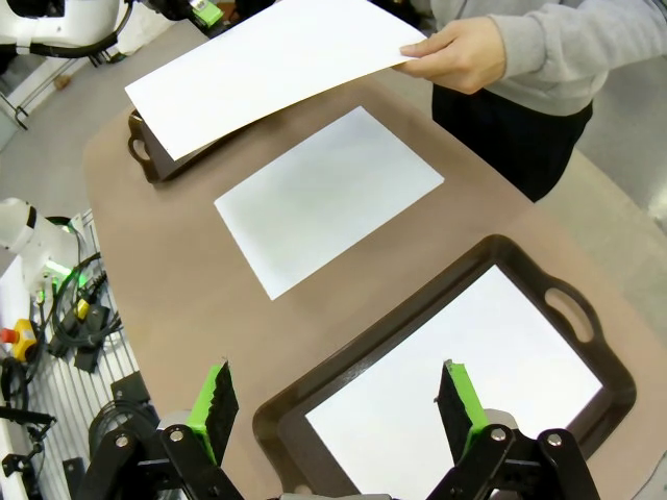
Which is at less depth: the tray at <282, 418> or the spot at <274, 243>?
the tray at <282, 418>
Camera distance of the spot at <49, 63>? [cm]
271 cm
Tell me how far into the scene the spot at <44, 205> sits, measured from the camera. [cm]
210 cm
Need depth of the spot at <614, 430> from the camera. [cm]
31 cm
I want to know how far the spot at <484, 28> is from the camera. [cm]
32 cm
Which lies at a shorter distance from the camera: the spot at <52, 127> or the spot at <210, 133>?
the spot at <210, 133>
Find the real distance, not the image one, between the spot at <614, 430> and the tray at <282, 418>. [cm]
39 cm
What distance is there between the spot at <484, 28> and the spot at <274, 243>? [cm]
39 cm
